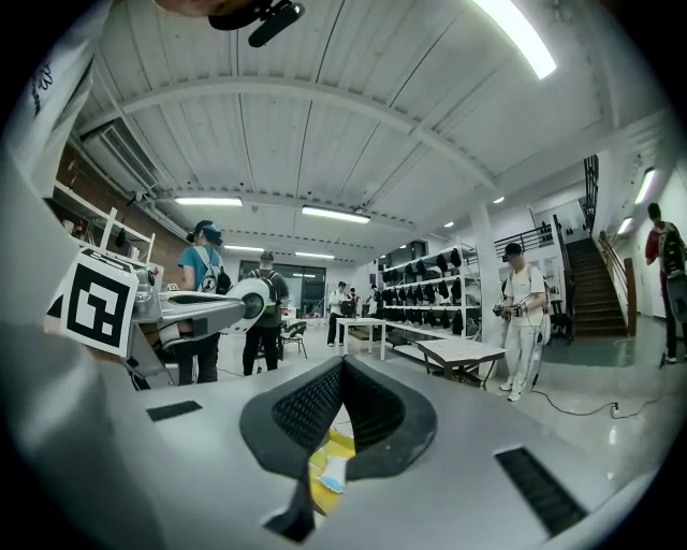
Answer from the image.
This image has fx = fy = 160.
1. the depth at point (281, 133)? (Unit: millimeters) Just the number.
1525
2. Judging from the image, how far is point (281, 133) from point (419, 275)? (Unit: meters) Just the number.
3.010
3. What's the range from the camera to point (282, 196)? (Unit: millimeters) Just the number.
2775
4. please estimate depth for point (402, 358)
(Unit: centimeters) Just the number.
285.8
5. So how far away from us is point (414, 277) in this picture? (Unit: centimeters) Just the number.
288.3
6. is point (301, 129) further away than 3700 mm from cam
No.
